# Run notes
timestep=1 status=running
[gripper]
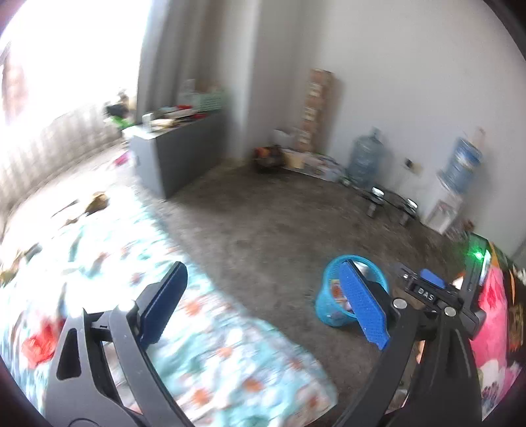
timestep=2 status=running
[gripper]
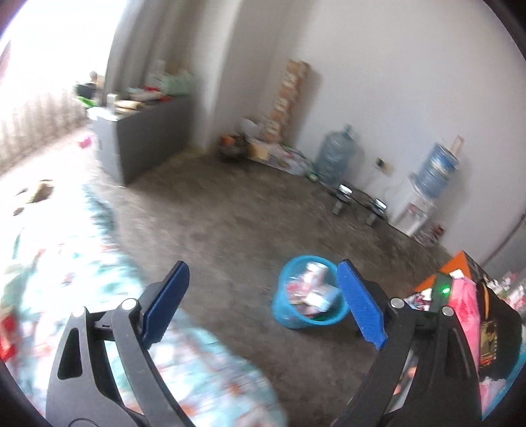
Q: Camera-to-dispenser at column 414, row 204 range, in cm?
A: 122.9 centimeters
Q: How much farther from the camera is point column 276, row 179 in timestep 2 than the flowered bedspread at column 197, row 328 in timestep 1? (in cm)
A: 117.6 centimeters
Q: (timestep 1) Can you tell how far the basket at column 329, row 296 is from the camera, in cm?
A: 58.6 centimeters
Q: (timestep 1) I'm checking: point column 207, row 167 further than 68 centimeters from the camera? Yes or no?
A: yes
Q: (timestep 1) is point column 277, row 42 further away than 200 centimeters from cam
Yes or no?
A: no
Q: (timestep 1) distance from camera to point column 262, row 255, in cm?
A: 93.6 centimeters
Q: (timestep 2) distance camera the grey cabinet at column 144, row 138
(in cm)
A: 95.3 centimeters
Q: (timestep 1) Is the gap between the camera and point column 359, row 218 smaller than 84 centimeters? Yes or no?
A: no
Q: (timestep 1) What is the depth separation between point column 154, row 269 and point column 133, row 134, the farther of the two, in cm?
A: 67.7 centimeters
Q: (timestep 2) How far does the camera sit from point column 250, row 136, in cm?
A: 152.5 centimeters
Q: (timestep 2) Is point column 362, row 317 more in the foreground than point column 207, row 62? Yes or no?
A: yes
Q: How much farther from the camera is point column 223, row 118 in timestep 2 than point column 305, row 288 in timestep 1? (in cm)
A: 55.3 centimeters
